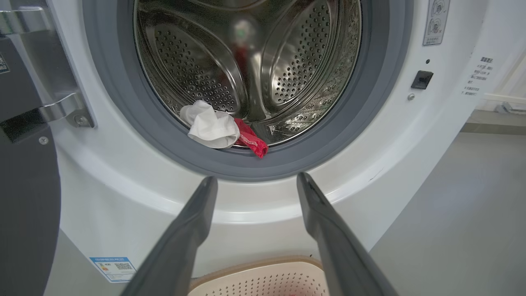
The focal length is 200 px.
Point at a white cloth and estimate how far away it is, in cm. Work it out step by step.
Pixel: (214, 130)
Opposite edges: (180, 111), (237, 140)
Span in the image = √((237 - 180)² + (140 - 111)²) = 64 px
Actual span ≈ 9.6 cm
Depth = focal length × actual span / span in the image = 200 × 9.6 / 64 = 30.0 cm
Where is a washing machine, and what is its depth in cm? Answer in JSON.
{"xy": [353, 78], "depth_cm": 26.0}
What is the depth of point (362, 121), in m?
0.254
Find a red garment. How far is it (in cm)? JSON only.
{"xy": [249, 140], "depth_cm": 31.6}
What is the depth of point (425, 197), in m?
0.681
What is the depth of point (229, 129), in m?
0.309
